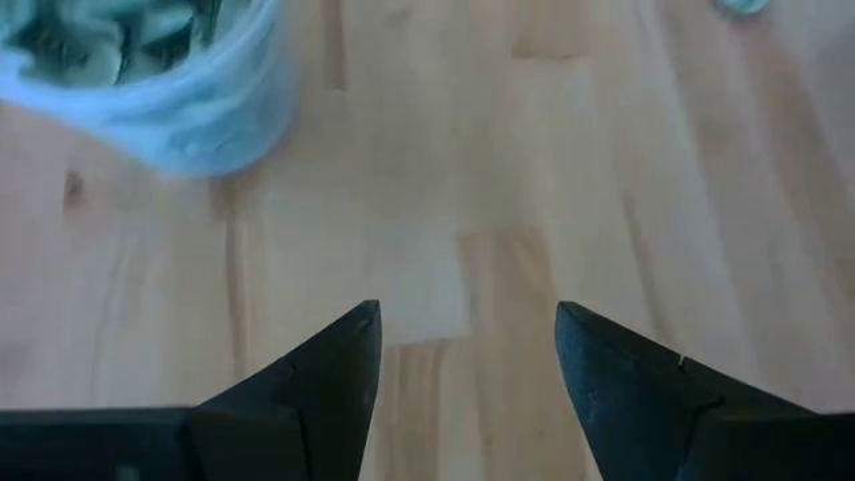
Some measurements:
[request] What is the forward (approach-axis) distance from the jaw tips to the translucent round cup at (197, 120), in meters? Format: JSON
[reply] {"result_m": 0.050}
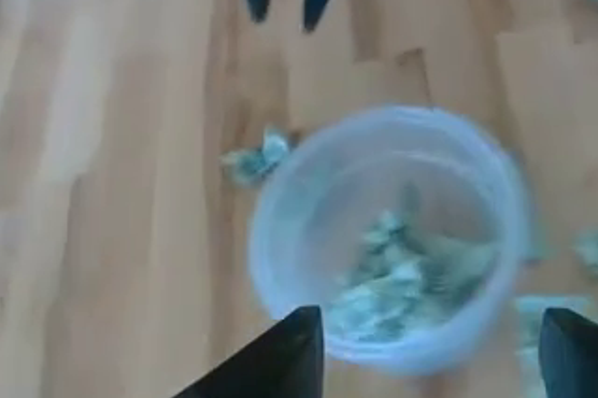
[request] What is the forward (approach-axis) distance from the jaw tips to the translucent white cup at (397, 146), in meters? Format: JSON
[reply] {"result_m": 0.162}
